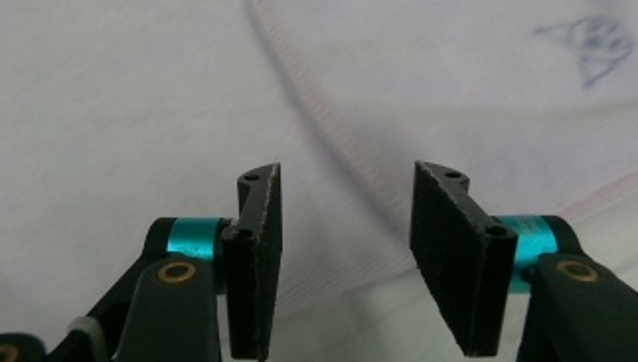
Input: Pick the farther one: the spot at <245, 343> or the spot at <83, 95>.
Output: The spot at <83, 95>
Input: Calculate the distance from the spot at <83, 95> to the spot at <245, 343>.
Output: Roughly 12.3cm
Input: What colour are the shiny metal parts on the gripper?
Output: The shiny metal parts are teal blue.
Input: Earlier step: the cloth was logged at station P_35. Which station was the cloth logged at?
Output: The cloth was logged at station P_35.
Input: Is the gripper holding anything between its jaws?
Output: No, there is nothing gripped between the jaws.
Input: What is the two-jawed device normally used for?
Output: It is normally used for grasping and holding objects.
